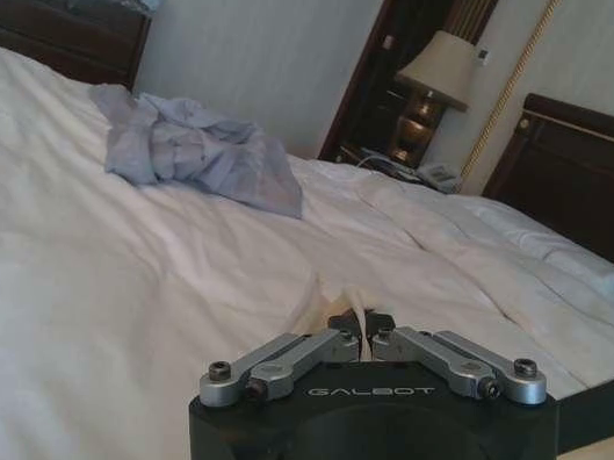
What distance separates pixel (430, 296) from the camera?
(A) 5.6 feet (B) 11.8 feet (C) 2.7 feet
C
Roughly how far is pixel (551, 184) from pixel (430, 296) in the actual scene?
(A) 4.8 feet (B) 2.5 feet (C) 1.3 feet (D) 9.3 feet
A
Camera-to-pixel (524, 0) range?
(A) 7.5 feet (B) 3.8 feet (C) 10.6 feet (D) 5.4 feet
A
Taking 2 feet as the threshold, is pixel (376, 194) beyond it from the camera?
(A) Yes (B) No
A
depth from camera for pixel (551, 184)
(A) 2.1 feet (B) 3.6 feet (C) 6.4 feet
C
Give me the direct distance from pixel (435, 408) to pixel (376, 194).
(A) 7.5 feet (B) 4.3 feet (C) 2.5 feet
B
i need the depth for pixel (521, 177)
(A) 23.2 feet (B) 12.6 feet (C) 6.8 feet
C
